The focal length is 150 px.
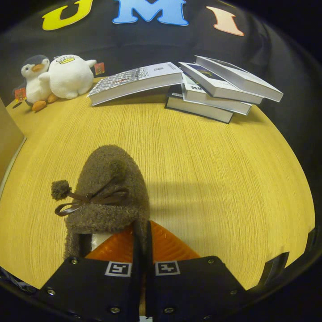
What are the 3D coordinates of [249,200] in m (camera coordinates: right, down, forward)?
(0.161, 0.078, 0.218)

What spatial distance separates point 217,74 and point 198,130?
0.220 m

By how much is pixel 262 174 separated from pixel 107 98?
16.17 inches

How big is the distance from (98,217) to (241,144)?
0.317 meters

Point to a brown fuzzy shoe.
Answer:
[108,187]

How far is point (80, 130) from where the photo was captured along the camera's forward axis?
28.1cm

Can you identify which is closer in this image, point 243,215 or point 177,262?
point 177,262

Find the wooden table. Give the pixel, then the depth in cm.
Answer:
(211, 179), 23.8 cm

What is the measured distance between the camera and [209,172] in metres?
0.245

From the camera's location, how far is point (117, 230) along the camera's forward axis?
0.373 ft

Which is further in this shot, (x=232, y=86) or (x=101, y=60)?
(x=101, y=60)

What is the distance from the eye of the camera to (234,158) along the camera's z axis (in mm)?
270

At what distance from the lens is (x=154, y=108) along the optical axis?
34.0 cm

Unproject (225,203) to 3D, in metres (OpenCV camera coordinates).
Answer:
(0.107, 0.076, 0.213)

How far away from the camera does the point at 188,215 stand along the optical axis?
0.198 metres

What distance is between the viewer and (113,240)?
0.100 metres

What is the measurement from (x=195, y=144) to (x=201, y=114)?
0.369ft

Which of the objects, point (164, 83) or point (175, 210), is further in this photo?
point (164, 83)

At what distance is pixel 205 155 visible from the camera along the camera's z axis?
265 mm
